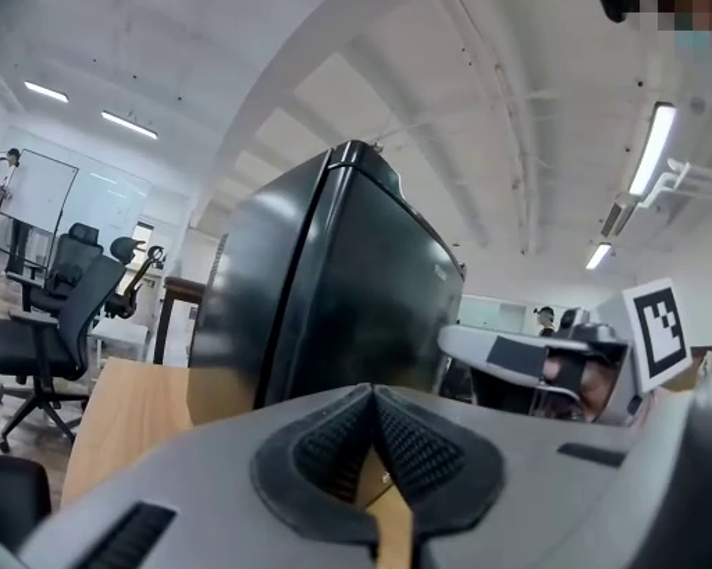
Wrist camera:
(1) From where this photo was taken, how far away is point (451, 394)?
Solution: 1.60 m
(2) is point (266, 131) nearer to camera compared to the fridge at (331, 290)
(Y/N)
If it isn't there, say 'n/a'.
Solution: N
